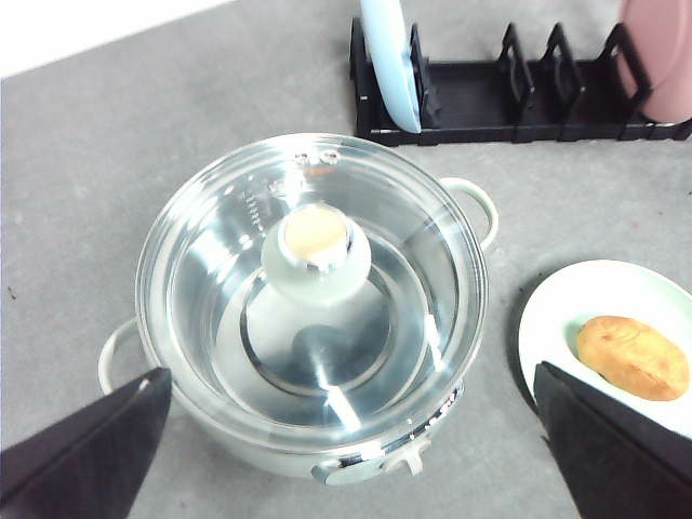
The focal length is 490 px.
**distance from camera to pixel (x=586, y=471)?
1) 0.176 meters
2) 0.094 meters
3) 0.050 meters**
2)

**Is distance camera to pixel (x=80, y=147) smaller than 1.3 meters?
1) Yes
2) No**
1)

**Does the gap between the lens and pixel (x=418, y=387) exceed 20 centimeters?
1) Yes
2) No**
1)

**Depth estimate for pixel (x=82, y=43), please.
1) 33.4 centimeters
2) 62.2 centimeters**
2)

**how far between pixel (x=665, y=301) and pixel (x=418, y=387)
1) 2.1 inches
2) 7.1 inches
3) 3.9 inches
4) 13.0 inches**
4)

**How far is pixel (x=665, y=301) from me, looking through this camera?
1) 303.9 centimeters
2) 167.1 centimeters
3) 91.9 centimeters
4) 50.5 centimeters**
4)

